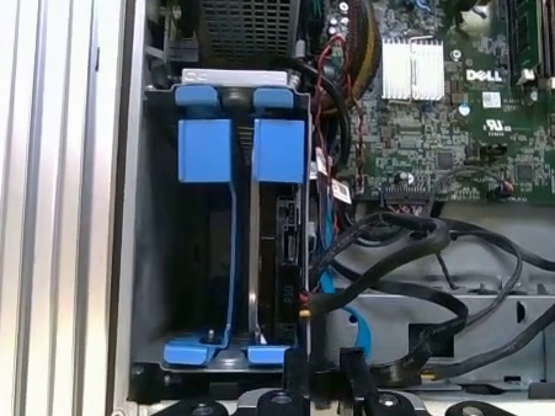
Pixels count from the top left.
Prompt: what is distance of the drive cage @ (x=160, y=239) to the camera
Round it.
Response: 9 inches.

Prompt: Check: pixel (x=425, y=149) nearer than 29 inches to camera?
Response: Yes.

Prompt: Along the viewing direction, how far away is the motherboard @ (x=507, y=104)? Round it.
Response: 14 inches.

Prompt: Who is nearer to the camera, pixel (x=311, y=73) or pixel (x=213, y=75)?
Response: Pixel (x=213, y=75).

